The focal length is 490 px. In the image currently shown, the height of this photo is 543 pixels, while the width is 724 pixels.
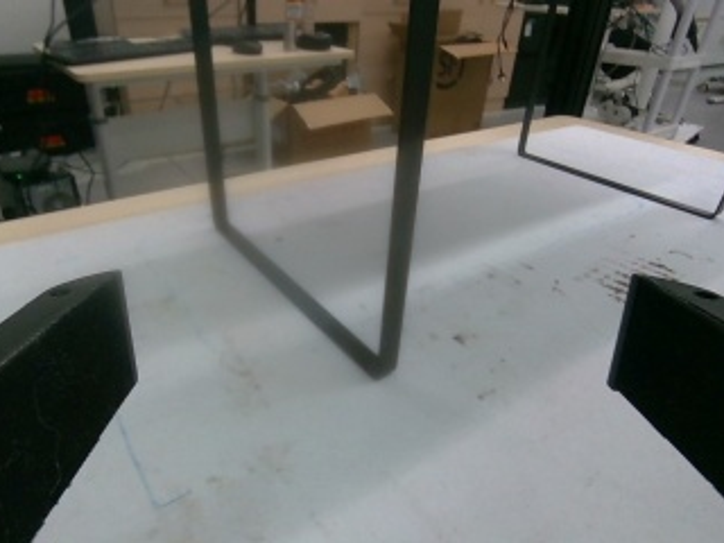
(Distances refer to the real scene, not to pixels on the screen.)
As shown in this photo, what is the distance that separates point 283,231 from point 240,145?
0.070m

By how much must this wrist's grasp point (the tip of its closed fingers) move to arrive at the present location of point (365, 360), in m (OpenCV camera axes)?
(0.001, 0.037, 0.135)

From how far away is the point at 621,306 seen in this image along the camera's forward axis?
0.312 m

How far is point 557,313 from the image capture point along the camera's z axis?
0.987 ft

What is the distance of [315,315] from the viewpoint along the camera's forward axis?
28.0 cm

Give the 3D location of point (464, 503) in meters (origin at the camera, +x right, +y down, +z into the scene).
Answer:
(0.038, 0.088, 0.188)

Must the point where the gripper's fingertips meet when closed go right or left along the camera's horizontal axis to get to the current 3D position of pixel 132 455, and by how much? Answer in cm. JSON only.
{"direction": "left", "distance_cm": 9.4}

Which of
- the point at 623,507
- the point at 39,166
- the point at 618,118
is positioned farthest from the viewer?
the point at 618,118

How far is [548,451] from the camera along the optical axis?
0.212 meters

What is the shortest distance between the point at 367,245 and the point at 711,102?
186.87 inches

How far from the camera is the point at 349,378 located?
240mm

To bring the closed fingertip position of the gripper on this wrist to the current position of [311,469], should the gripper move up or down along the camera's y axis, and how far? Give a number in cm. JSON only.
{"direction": "down", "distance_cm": 7.1}

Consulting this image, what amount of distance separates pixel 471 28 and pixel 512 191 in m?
3.054

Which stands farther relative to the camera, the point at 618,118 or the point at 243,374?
the point at 618,118

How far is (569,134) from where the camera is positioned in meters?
0.644

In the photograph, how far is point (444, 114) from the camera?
112.61 inches

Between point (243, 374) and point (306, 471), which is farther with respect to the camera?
point (243, 374)

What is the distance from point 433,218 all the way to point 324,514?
27.1 centimetres

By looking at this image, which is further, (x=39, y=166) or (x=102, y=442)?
(x=39, y=166)

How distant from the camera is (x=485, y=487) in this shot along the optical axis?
0.639 feet

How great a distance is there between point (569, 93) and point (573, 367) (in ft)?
4.683

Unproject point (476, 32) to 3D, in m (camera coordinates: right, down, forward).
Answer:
(0.705, -1.489, 3.122)

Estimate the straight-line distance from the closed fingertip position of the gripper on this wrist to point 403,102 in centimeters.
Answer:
9.0

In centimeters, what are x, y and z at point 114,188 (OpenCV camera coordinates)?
(-82.7, -27.6, 157.5)

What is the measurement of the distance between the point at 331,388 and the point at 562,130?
565 millimetres

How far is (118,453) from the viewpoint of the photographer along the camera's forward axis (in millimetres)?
192

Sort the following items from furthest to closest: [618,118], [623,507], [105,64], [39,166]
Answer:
[618,118] > [39,166] > [105,64] > [623,507]
